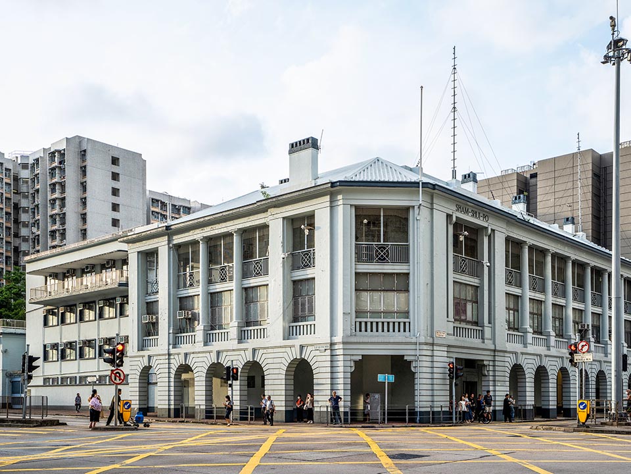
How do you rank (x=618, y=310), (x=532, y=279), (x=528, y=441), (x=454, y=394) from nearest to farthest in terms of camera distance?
1. (x=528, y=441)
2. (x=618, y=310)
3. (x=454, y=394)
4. (x=532, y=279)

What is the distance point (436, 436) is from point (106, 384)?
34.6 meters

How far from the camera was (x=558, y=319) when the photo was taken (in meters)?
54.5

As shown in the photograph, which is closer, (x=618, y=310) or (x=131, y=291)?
(x=618, y=310)

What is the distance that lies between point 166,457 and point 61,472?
372 cm

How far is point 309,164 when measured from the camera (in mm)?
44812

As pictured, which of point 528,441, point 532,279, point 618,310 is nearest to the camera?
point 528,441

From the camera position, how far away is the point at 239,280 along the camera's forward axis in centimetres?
4622

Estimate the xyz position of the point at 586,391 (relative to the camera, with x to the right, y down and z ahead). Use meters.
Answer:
(19.58, 11.13, 57.09)

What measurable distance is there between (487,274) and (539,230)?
23.4 feet

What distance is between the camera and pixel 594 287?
60.1m

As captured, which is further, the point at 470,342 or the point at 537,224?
the point at 537,224

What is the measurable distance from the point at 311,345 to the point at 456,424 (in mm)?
8272

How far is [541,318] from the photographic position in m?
52.4

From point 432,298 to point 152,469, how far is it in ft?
83.4

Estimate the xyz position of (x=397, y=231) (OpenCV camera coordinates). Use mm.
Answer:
(4309, -294, 41625)

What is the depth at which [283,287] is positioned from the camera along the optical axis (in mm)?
42750

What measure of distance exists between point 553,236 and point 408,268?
632 inches

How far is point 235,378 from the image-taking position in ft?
137

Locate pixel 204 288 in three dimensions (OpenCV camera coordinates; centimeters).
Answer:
(-676, 315, 4822)

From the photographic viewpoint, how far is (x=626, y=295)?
65.2 meters

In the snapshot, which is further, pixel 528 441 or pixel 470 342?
pixel 470 342

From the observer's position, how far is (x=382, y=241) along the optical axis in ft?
136
